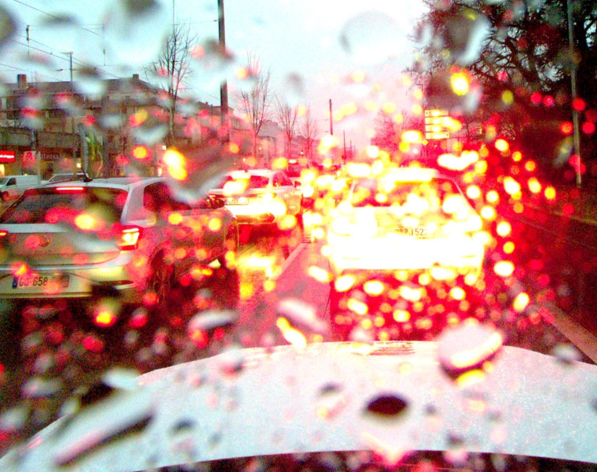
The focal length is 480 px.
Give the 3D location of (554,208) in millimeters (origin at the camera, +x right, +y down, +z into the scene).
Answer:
(6506, -651, 11364)

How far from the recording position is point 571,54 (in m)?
10.8

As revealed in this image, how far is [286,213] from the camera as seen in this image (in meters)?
11.2

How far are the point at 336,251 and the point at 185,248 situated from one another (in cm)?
192

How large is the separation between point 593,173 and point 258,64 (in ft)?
56.1

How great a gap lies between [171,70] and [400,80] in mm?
23679

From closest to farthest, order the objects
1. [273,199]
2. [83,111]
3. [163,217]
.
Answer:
[163,217] < [273,199] < [83,111]

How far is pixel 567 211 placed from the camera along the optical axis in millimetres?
10522

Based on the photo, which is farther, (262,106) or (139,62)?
(262,106)

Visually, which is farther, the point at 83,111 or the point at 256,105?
the point at 83,111

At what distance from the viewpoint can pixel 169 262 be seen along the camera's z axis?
18.4 ft

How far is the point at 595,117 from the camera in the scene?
1230 centimetres

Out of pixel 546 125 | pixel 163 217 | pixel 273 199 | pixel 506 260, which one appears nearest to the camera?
pixel 506 260

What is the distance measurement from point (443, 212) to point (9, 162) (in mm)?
59965

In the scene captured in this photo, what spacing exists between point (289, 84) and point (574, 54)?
77.3 ft

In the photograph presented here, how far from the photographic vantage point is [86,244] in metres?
4.89

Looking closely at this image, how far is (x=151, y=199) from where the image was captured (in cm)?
531

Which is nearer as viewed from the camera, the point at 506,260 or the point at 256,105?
the point at 506,260

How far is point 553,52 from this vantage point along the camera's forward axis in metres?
12.5

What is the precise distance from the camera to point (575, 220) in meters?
10.1

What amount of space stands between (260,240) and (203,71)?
21.8ft

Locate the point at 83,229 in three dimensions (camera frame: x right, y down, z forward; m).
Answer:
(-2.00, -0.09, 4.93)

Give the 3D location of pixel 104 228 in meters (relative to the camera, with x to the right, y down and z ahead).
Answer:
(-1.80, -0.10, 4.87)
